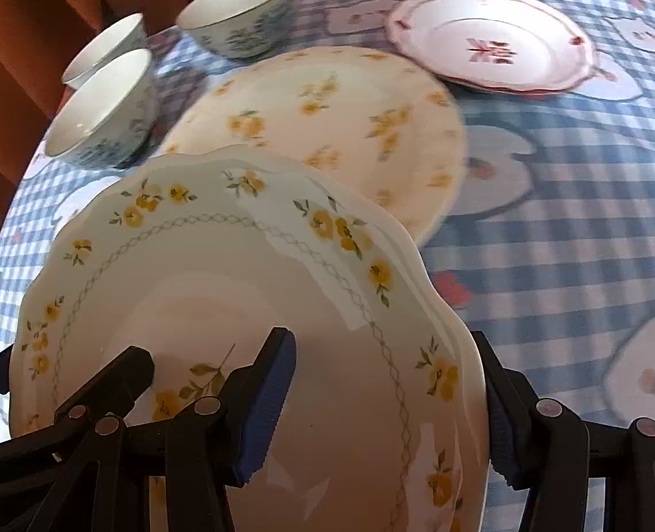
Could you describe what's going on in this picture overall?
A black gripper is at a large cream plate with yellow flowers, above a table covered in a blue and white checked cloth. Behind it are another yellow-flowered plate, a white plate with a reddish rim, and some white bowls with bluish decoration.
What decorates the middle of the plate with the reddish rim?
It has a small red floral-looking motif in its center.
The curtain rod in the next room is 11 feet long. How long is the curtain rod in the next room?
11 feet
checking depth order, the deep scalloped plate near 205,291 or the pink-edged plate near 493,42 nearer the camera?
the deep scalloped plate
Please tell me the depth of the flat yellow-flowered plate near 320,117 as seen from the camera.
about 23.8 centimetres
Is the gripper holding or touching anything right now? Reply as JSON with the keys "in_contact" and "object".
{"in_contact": true, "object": "plate"}
